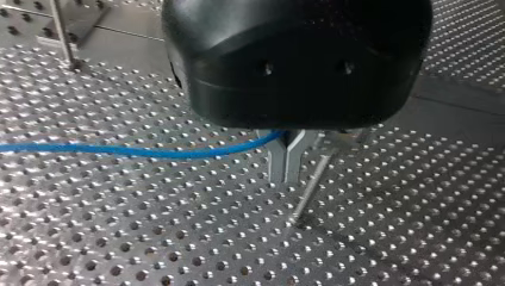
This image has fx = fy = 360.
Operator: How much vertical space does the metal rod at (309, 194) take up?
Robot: 94 mm
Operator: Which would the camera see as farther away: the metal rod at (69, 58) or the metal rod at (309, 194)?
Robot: the metal rod at (69, 58)
